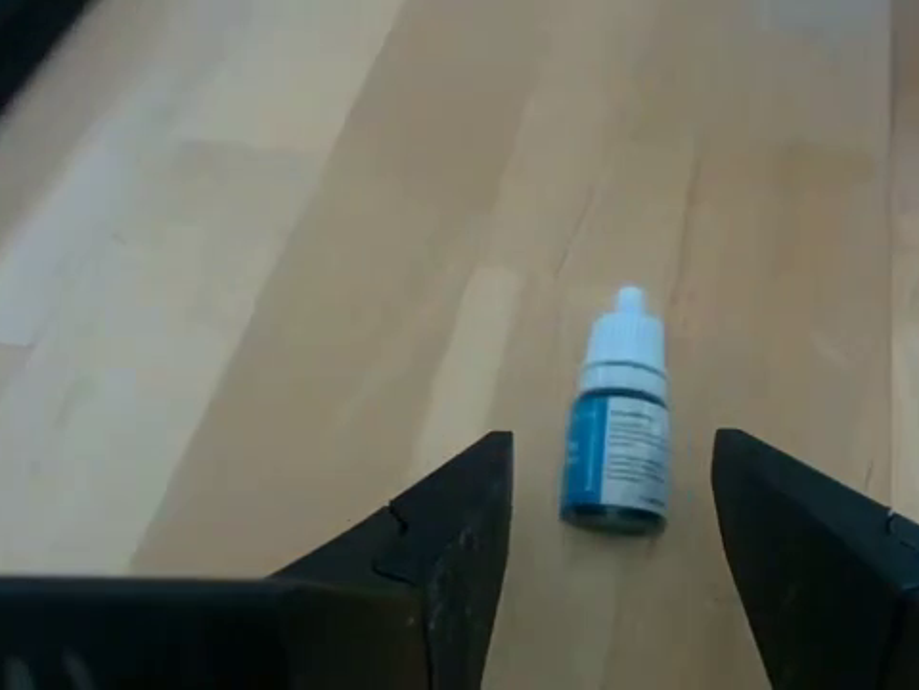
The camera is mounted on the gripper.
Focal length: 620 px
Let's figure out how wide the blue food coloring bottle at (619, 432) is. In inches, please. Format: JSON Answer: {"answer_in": 0.8}
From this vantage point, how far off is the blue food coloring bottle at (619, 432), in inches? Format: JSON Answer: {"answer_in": 4.6}
